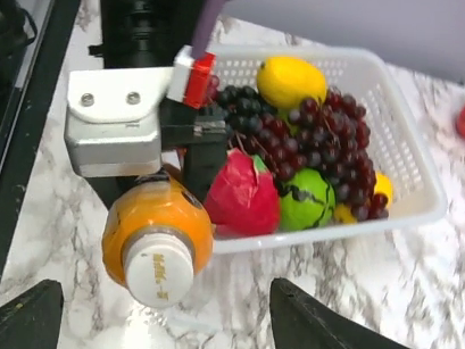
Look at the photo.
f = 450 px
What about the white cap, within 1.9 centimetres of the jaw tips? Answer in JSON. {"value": false}
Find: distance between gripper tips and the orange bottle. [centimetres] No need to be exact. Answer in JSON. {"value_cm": 6}
